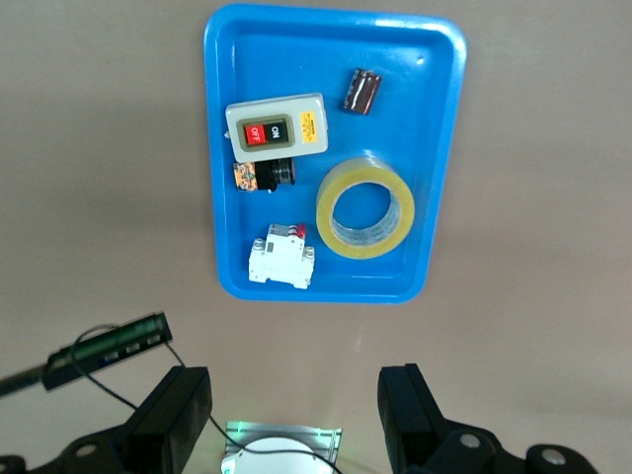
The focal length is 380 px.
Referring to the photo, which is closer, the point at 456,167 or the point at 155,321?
the point at 155,321

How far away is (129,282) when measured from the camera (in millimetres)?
515

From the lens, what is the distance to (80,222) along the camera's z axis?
477 millimetres

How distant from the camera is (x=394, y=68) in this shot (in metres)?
0.413

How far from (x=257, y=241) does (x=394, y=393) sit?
0.369 meters

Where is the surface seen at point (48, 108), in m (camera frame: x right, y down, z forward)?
(-0.299, -0.147, 0.419)

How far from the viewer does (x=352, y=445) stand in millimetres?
665

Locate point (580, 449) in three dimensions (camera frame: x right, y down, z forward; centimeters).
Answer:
(47.3, 37.8, 68.8)

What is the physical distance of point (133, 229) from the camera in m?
0.483

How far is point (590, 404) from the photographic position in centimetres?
64.0

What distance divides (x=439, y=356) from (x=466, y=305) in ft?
0.320

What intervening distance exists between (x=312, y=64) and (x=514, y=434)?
26.91 inches

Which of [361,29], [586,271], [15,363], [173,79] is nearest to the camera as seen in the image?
[361,29]

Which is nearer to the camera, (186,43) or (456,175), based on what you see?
(186,43)

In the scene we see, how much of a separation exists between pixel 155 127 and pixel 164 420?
1.275ft

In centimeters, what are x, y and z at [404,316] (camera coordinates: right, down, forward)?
(12.3, 10.9, 55.2)

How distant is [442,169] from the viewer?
0.434m

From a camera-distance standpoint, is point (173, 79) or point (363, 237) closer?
point (173, 79)

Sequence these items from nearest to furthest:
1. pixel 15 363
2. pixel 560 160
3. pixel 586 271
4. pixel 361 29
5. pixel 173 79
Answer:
pixel 361 29
pixel 173 79
pixel 560 160
pixel 586 271
pixel 15 363

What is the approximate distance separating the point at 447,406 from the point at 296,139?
1.665 ft

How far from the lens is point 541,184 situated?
0.474 metres

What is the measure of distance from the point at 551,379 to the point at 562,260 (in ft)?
0.731

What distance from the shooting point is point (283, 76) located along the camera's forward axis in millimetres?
413
